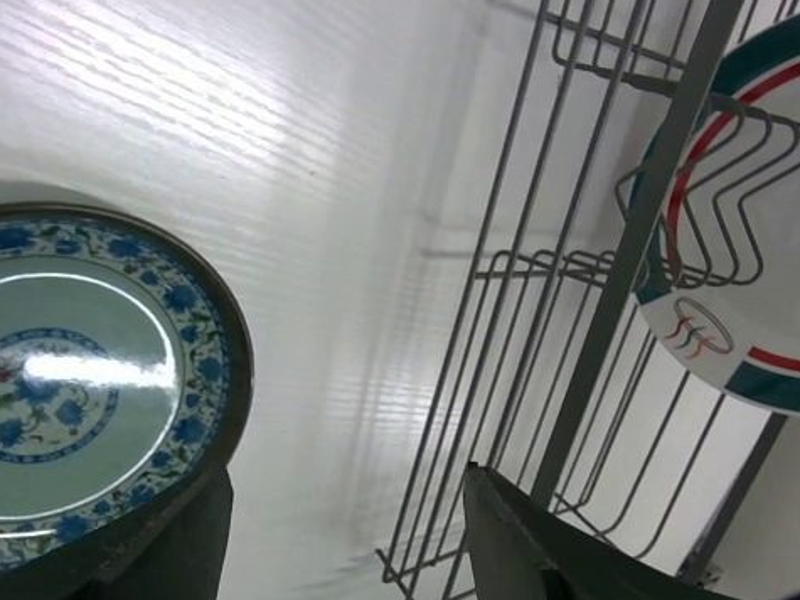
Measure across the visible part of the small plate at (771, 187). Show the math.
Actual size ≈ 19.0 cm
Edge pixels: (771, 29), (771, 407)
Size in the image = 407 - 29 = 378 px
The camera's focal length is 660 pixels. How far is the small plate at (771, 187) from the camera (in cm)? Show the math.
Depth = focal length * actual size / size in the image = 660 * 19.0 / 378 = 33.2 cm
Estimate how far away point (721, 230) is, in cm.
32.2
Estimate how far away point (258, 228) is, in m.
0.258
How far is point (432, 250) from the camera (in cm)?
32.0
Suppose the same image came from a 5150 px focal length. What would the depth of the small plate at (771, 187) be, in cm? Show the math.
Depth = focal length * actual size / size in the image = 5150 * 19.0 / 378 = 258.9 cm
